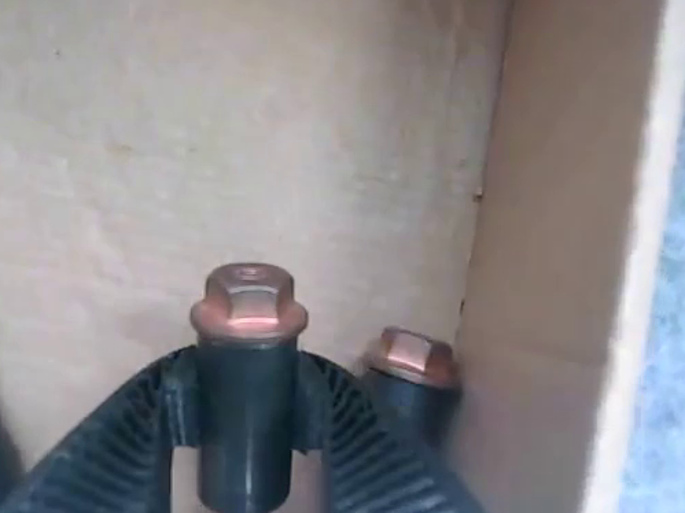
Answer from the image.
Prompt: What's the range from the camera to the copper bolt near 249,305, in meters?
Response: About 0.108 m.

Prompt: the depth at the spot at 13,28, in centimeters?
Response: About 15.9 cm.

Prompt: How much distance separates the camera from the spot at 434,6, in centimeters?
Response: About 16.5 cm.

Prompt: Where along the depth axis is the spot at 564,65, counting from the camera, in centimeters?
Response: About 12.2 cm.

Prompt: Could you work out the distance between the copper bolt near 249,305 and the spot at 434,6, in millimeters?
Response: About 102 mm.

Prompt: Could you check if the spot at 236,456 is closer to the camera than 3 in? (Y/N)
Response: N.

